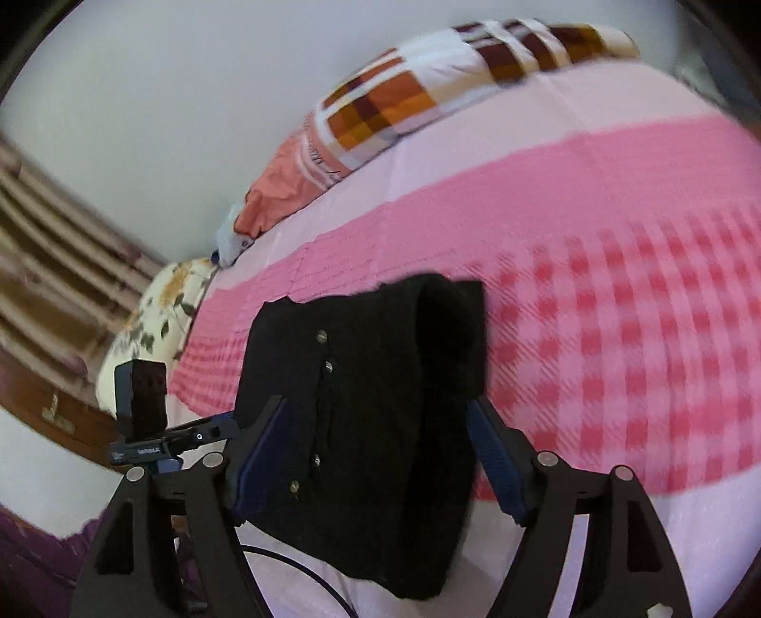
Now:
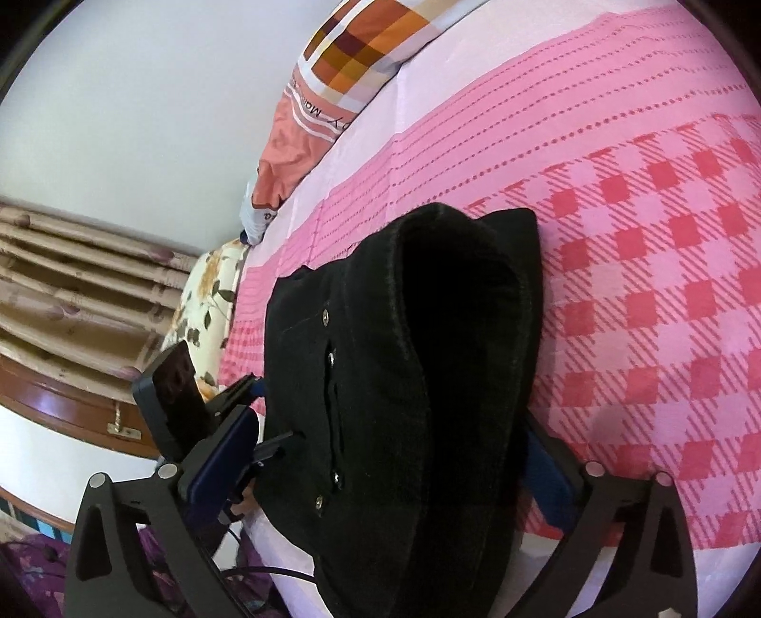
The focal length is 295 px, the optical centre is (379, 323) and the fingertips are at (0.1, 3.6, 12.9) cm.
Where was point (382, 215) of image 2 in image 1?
[366, 268]
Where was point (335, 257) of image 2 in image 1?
[316, 295]
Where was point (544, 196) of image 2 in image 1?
[495, 273]
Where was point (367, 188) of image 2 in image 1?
[355, 241]
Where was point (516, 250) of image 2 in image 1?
[475, 309]
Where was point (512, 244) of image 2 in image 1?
[473, 304]
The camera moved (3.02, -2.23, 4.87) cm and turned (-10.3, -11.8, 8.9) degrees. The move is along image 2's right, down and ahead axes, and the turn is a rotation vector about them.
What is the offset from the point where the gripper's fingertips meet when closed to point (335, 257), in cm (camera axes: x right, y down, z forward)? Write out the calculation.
Match in image 1: (316, 295)
Lens distortion: small
Corrected for the turn = (316, 295) rotated by (10.3, 11.8, -8.9) degrees = (369, 247)
Parallax in x = 369 - 335 = 34 px
Pixels from centre = 369 - 379 = -10 px
Depth = (focal length * move right - pixels from centre * move ahead) / parallax = (295 * 3.02 - (-10) * 4.87) / 34 = (890.9 - (-48.7)) / 34 = 939.6 / 34 = 27.6 cm
Right of the camera ≈ -4.3 cm
Down from the camera ≈ -6.4 cm
From the fingertips = (right, down, depth) - fingertips = (-4.3, -6.4, 27.6) - (0.1, 3.6, 12.9) = (-4.4, -10.0, 14.7) cm
Between the fingers? no
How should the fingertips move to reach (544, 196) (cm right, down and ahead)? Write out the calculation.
Match in image 1: (495, 273)
Lens distortion: too large to triangulate
Estimated depth ≈ 11.2 cm
Right of the camera ≈ 7.7 cm
Down from the camera ≈ -5.9 cm
From the fingertips = (right, down, depth) - fingertips = (7.7, -5.9, 11.2) - (0.1, 3.6, 12.9) = (7.6, -9.5, -1.7) cm
Between the fingers? no
